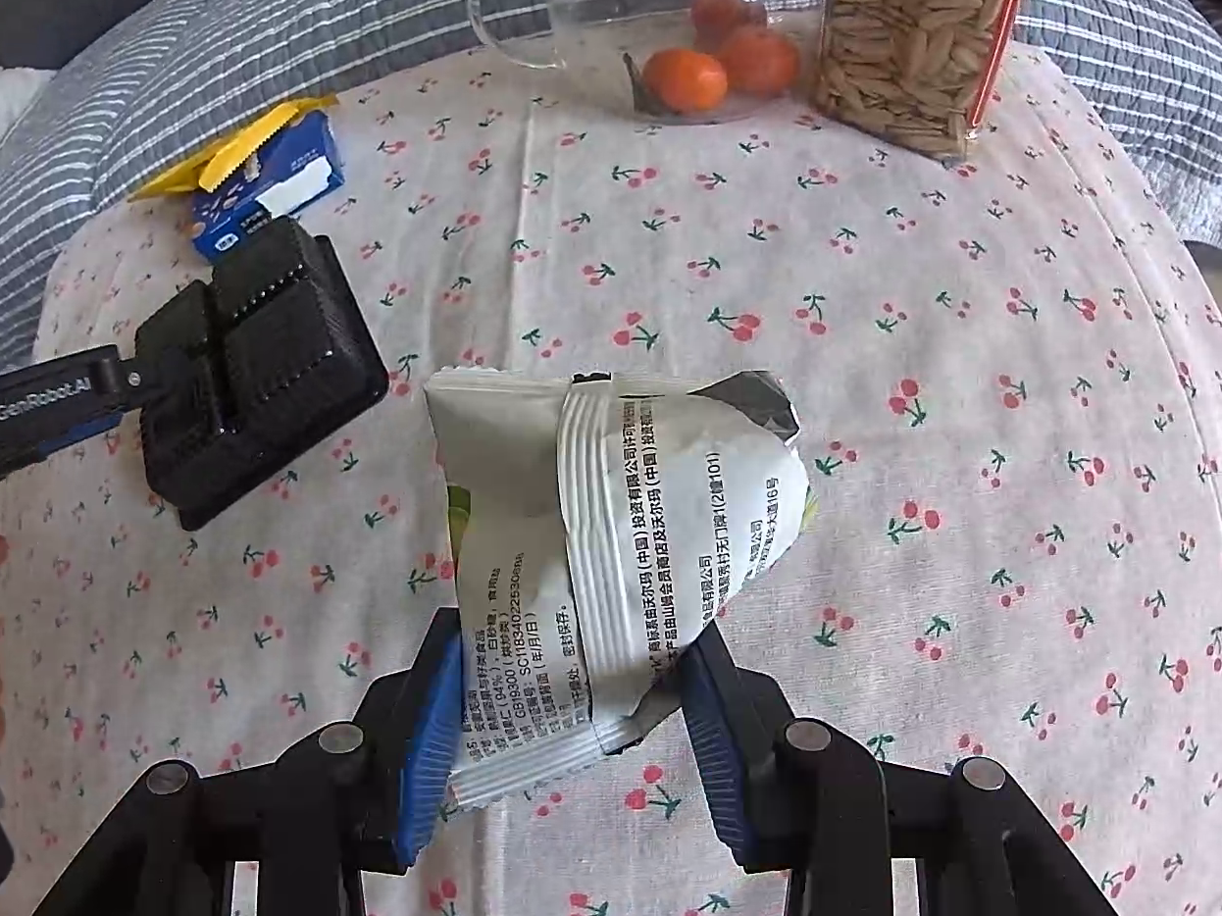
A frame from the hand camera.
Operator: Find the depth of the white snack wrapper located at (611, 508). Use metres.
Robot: 0.104 metres, roughly.
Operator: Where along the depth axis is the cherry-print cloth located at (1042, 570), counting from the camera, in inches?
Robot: The depth is 6.0 inches.
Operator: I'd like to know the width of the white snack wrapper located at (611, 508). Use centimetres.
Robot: 5.8 centimetres, roughly.
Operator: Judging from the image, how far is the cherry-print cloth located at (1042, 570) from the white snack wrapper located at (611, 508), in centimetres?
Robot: Around 15.6 centimetres.
